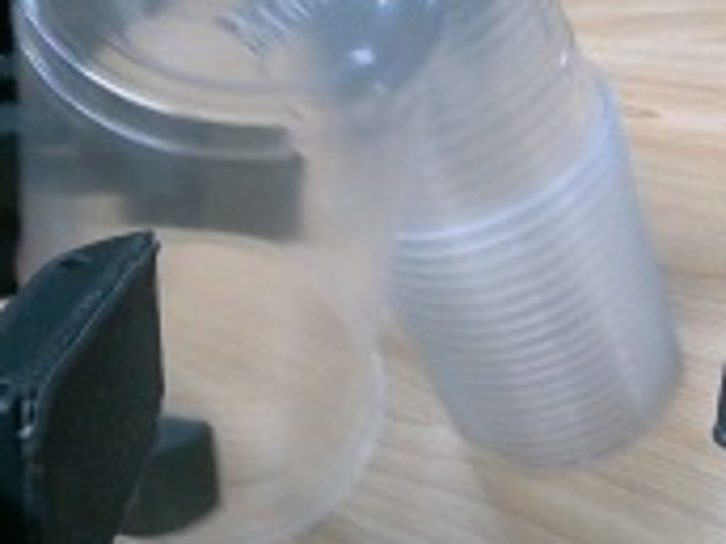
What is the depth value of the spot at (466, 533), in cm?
25.2 centimetres, roughly.

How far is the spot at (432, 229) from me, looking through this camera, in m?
Somewhere near 0.201 metres.

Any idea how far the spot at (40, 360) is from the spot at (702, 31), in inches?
~14.1 inches

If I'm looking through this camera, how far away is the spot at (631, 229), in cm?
I'd say 21.9 centimetres.

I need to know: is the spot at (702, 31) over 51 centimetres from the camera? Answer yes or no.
no

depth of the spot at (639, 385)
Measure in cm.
Somewhere near 24.3 centimetres.

